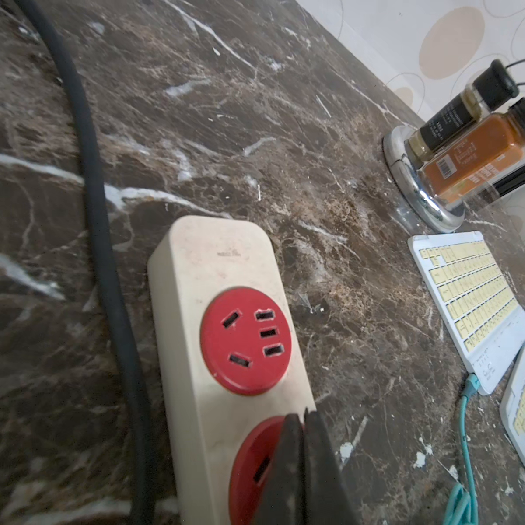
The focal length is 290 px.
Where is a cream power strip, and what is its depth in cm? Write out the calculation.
Position in the image: (211, 281)
Edge pixels: (161, 377), (302, 358)
Span in pixels = √((302 − 161)² + (377 − 358)²) = 142 px
Real span ≈ 5.1 cm
Depth = focal length × real span ÷ span in pixels = 290 × 5.1 ÷ 142 = 10.4 cm
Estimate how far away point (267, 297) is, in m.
0.12
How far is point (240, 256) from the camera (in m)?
0.12
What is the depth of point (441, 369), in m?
0.24
